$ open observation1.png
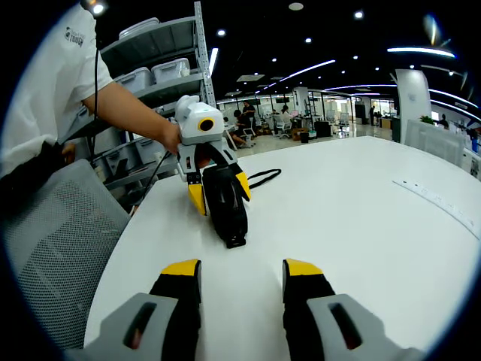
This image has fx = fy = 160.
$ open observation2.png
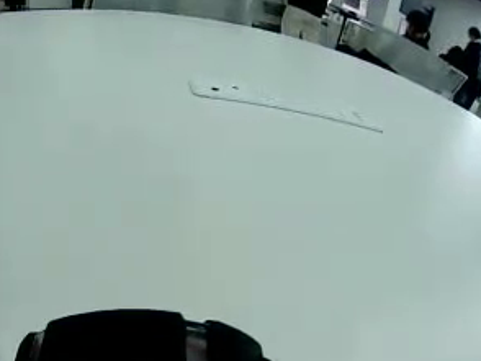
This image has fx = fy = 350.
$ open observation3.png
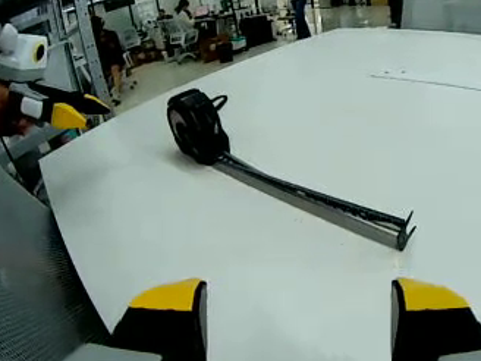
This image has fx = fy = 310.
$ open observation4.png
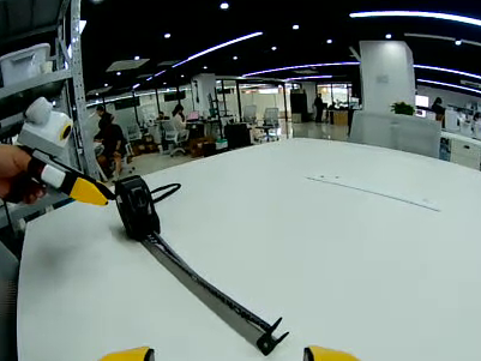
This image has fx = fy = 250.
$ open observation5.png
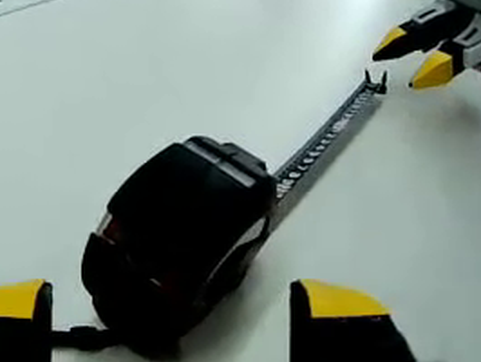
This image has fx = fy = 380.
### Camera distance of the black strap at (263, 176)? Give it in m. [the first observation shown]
That's 0.38 m.

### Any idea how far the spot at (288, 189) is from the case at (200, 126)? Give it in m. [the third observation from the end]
Close to 0.14 m.

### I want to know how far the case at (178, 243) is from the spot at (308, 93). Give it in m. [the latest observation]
My estimate is 0.27 m.

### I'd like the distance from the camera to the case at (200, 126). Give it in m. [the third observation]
Its depth is about 0.37 m.

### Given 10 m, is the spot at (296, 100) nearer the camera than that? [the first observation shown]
yes

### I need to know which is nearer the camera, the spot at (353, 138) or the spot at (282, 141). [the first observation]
The nearer one is the spot at (353, 138).

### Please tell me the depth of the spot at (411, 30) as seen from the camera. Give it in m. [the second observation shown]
2.93 m or so.

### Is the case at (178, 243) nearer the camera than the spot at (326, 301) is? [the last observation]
no

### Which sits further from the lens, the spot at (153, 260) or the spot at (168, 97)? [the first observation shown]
The spot at (168, 97) lies farther out.

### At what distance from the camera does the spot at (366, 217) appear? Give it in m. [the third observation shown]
Roughly 0.22 m.

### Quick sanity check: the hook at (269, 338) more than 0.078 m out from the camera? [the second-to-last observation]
yes

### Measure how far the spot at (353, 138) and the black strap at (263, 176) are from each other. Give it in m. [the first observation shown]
Around 0.66 m, point to point.

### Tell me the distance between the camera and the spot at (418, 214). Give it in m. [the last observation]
Maybe 0.26 m.

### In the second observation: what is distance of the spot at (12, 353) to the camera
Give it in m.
About 0.12 m.

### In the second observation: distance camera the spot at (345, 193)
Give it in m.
Around 0.31 m.

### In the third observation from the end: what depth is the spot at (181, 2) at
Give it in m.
It's about 4.96 m away.

